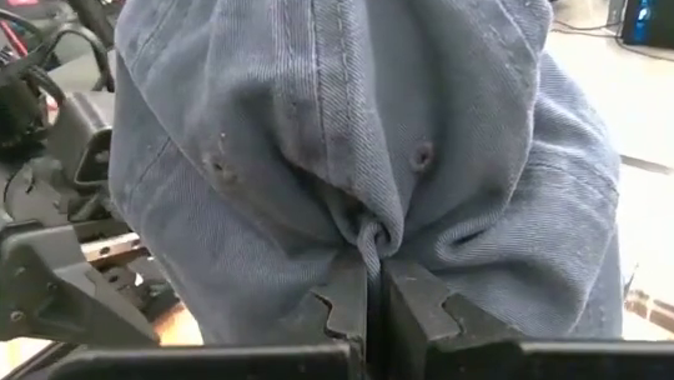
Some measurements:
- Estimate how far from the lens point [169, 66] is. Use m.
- about 0.10 m
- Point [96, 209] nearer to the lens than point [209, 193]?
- no
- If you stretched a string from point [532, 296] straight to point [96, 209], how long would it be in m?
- about 0.23 m
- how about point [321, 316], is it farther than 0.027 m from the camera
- yes
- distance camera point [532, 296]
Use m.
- about 0.10 m
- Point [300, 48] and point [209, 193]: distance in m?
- about 0.05 m
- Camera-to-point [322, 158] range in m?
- about 0.09 m
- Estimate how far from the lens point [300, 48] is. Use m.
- about 0.09 m
